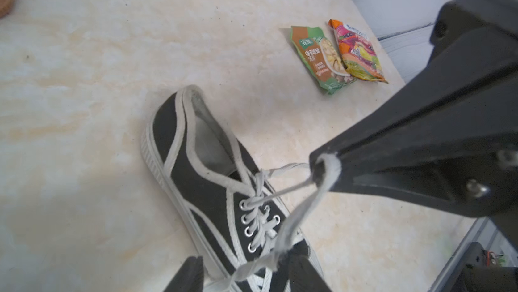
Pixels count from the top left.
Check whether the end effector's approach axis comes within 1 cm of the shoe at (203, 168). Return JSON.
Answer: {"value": false}
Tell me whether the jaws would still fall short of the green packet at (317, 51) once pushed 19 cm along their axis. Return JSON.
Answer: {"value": true}
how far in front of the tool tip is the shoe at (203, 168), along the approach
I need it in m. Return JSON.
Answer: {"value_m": 0.074}
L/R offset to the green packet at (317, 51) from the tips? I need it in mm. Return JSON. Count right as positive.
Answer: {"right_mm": 152}
